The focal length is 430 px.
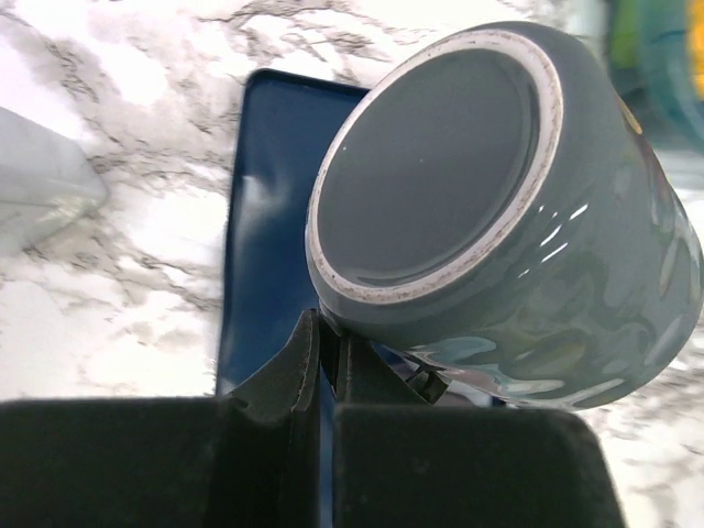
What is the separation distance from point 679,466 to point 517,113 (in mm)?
432

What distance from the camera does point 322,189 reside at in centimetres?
13.4

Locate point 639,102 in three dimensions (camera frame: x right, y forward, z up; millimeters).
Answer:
(201, 301, 118)

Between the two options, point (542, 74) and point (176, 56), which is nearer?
point (542, 74)

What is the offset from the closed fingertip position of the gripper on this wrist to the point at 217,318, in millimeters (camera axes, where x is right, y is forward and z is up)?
(-87, 141, -14)

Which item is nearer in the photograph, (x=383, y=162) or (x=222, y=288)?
(x=383, y=162)

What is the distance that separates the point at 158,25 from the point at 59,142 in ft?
0.319

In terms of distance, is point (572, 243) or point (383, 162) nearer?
point (572, 243)

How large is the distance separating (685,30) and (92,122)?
1.179ft

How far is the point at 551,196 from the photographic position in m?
0.084

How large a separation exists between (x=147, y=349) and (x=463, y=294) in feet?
0.833

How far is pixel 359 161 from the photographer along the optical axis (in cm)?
12.7

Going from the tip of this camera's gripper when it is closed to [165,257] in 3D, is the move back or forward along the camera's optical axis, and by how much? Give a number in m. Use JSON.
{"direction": "forward", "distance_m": 0.132}

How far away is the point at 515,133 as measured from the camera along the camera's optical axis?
93mm

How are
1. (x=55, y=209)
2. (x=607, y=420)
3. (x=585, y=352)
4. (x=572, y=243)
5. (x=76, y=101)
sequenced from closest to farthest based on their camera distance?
(x=572, y=243) < (x=585, y=352) < (x=55, y=209) < (x=76, y=101) < (x=607, y=420)

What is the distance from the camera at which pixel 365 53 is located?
29.5 centimetres

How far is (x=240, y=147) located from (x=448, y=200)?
0.709 ft

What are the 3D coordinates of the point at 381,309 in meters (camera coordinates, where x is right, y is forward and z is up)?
(0.006, 0.104, -0.010)

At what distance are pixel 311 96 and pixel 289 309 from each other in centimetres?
14.6

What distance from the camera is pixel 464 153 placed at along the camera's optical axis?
102 mm

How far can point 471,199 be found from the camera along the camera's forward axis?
0.097m

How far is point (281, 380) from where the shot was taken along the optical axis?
88 mm

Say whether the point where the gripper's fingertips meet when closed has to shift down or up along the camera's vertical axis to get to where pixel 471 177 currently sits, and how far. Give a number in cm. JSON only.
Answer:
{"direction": "up", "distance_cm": 4.0}

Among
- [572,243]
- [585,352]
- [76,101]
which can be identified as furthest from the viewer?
[76,101]

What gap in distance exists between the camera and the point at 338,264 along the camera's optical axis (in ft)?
0.388

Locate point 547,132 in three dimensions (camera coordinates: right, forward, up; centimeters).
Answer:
(3.9, 8.7, 2.8)

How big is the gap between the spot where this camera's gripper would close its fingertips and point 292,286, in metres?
0.153
